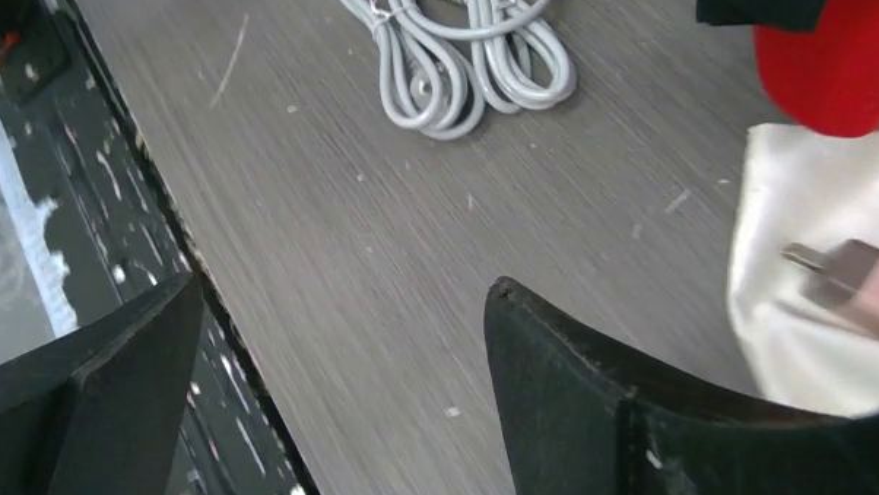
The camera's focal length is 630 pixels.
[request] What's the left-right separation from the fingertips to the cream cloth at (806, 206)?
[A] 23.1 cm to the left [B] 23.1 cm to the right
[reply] B
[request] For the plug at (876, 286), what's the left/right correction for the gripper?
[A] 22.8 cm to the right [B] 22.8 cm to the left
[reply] A
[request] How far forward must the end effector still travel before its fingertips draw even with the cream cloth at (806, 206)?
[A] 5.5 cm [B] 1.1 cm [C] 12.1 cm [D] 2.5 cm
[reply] C
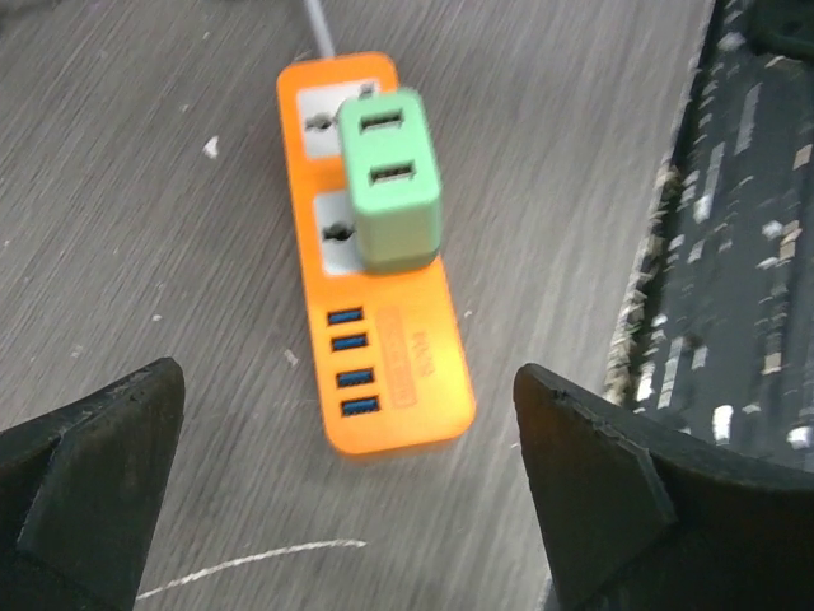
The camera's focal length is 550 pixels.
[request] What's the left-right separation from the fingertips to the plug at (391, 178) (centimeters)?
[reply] 1.2 cm to the right
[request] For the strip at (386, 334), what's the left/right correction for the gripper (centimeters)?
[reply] 1.2 cm to the right
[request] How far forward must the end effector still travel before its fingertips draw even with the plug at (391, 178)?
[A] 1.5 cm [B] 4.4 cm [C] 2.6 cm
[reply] B
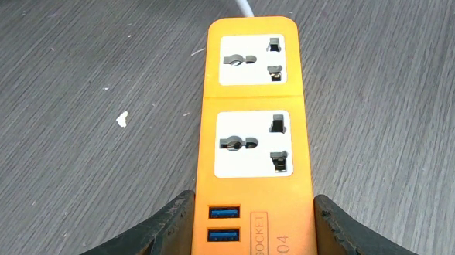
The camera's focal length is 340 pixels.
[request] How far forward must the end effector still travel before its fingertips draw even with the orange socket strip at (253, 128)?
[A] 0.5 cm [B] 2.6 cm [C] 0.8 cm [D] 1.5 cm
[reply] B
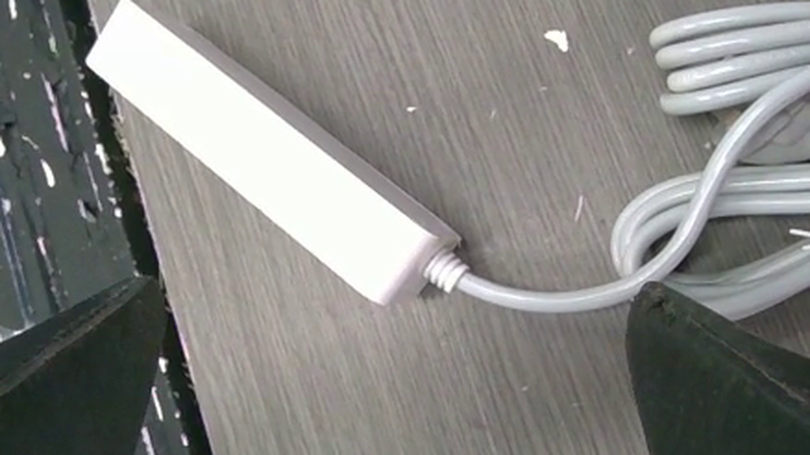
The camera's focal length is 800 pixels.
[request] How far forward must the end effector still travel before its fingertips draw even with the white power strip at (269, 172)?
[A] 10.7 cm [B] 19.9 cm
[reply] A
